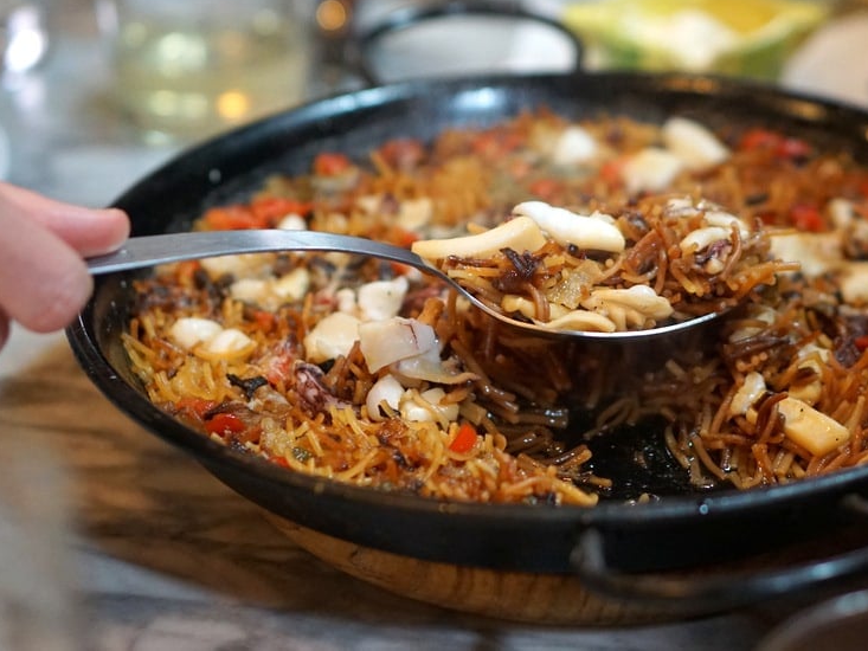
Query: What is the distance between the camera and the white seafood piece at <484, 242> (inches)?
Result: 18.8 in
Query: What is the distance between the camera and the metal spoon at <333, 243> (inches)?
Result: 18.4 in
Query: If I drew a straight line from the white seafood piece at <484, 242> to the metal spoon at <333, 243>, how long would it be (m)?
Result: 0.041 m
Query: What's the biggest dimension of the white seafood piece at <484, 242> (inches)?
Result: 1.3 in
